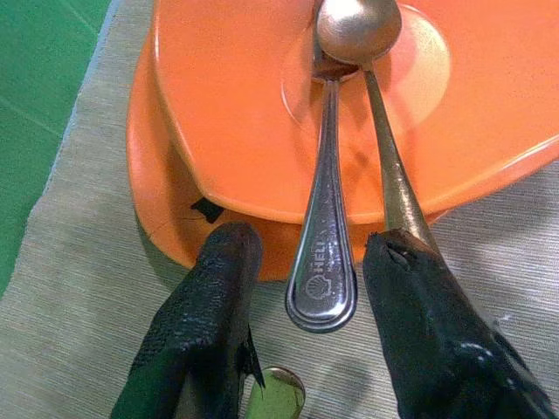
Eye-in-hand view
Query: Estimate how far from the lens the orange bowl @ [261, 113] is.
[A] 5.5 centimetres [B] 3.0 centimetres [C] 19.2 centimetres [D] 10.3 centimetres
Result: C
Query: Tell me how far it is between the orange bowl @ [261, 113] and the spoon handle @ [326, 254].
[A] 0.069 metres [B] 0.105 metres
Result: B
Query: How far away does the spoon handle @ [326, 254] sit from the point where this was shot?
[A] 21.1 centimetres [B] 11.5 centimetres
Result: B
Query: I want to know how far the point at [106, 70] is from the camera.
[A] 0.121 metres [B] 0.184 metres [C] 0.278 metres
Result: C
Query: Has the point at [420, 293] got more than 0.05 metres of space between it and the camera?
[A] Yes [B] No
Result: A
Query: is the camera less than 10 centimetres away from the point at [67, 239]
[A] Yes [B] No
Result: B
